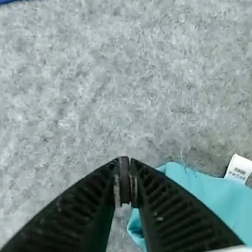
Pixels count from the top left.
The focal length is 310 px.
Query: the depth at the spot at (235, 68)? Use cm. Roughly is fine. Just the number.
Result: 17
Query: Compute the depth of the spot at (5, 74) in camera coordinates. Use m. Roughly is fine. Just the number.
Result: 0.16
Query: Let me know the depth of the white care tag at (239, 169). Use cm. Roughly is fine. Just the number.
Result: 17
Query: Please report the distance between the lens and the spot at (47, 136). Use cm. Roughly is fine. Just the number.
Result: 16
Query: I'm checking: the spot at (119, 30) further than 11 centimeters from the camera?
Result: yes
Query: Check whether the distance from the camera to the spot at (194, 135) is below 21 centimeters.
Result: yes
